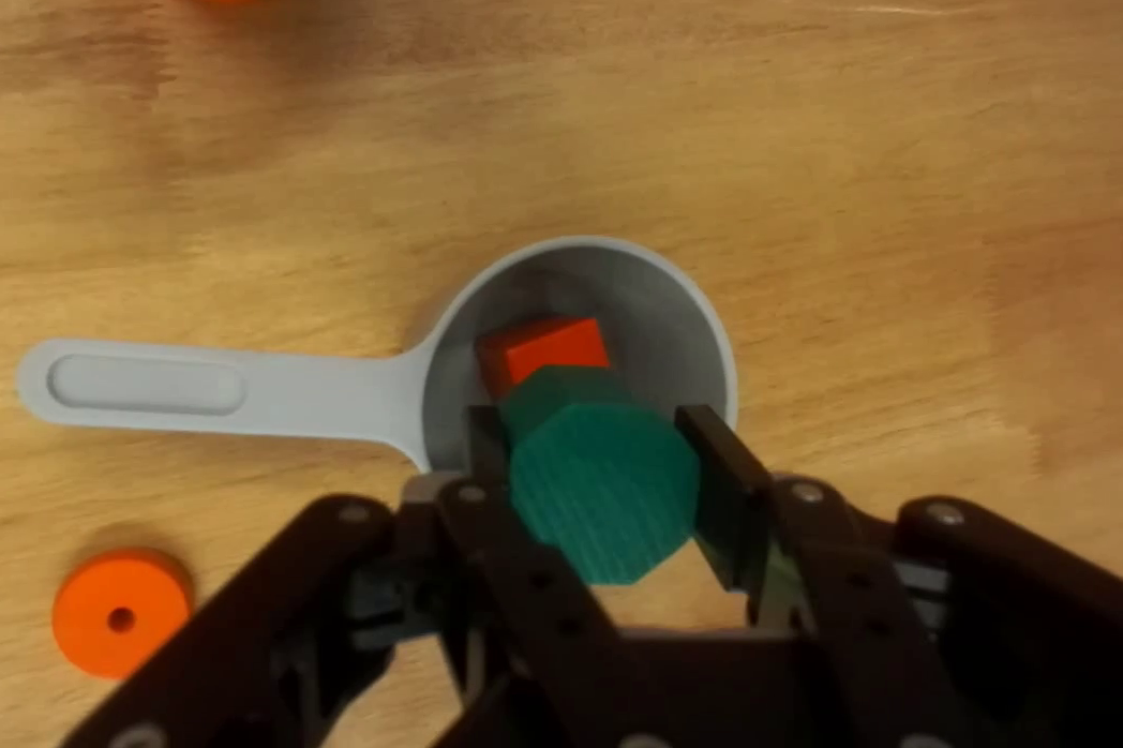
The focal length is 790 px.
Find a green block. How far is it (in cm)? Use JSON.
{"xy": [602, 480], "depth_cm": 15.1}
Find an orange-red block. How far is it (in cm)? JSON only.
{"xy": [558, 347], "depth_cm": 21.5}
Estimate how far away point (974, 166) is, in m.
0.286
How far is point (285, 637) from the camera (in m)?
0.093
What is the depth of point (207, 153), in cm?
22.2
